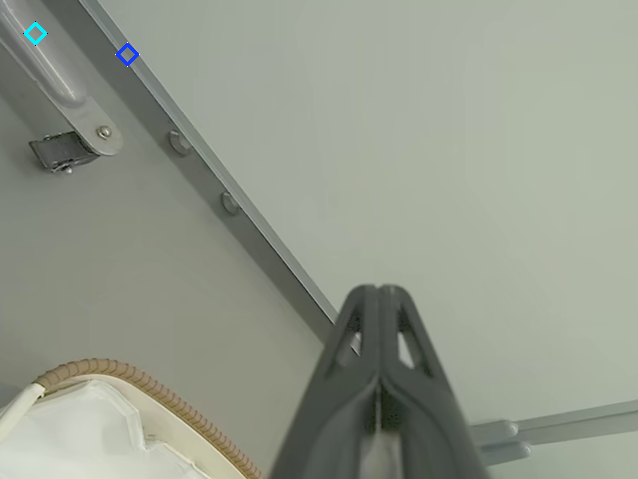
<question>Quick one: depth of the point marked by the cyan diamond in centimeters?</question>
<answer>50.8 cm</answer>
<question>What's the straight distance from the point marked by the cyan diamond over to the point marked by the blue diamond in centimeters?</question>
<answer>13.5 cm</answer>
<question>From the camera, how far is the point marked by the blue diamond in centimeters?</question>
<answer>63.4 cm</answer>
